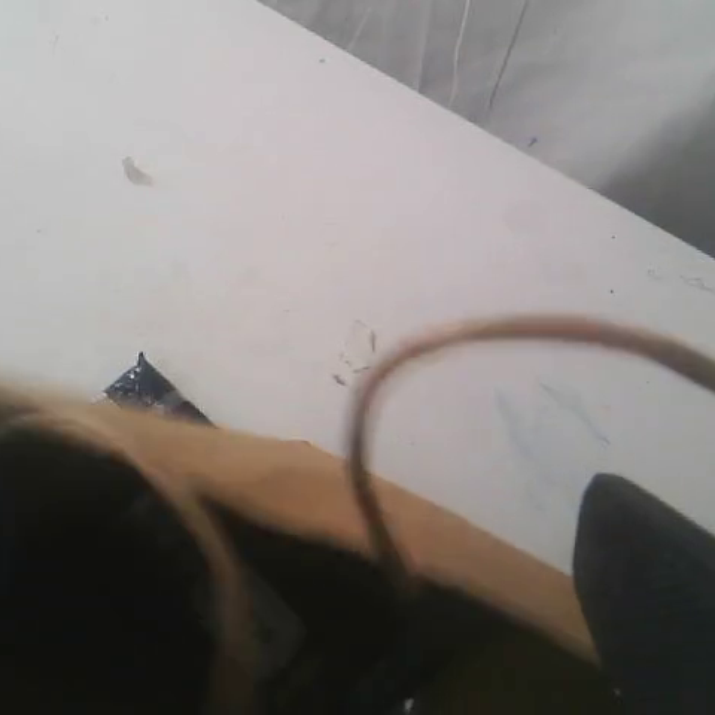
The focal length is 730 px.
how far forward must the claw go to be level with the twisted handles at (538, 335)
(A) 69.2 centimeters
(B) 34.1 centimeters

B

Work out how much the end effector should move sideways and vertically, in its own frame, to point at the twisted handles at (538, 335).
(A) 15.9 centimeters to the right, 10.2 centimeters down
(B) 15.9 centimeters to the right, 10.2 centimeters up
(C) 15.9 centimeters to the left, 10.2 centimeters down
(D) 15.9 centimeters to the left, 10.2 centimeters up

A

